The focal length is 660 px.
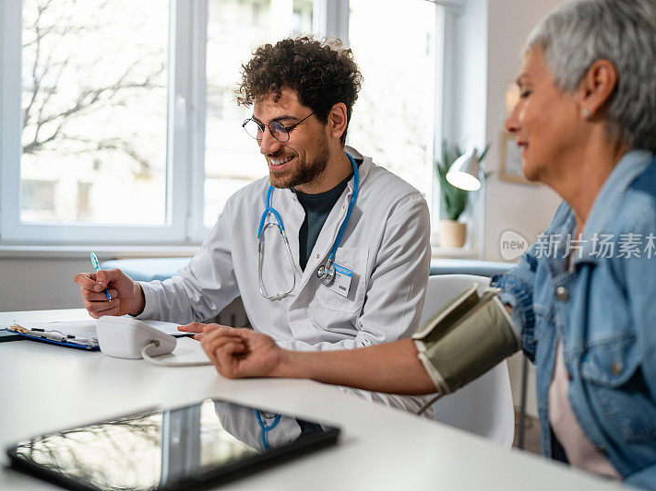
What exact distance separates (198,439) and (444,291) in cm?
114

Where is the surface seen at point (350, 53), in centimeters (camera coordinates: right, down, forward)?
(7, -59, 203)

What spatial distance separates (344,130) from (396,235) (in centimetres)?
43

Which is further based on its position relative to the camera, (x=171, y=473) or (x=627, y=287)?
(x=627, y=287)

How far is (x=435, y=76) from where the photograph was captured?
462cm

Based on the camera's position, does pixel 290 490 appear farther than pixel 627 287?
No

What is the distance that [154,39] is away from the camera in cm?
336

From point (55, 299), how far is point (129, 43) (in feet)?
4.34

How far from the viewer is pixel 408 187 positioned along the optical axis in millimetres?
1747

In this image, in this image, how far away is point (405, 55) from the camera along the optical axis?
4.44 metres

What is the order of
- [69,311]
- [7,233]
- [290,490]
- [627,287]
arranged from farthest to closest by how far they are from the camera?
[7,233] > [69,311] > [627,287] > [290,490]

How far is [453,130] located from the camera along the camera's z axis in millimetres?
4642

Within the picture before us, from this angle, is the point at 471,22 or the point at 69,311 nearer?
the point at 69,311

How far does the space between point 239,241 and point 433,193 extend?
2892 mm

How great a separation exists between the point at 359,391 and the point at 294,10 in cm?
305

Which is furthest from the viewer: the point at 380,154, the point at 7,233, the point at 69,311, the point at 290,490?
the point at 380,154

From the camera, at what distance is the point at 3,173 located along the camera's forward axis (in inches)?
116

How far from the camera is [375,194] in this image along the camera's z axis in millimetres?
1734

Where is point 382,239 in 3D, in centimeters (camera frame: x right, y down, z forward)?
(14, -2, 165)

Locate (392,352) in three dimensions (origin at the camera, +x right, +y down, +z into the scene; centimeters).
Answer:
(11, 18, 108)

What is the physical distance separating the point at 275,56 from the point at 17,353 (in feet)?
3.48

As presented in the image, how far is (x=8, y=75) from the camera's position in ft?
9.60

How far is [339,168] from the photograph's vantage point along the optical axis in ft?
6.09
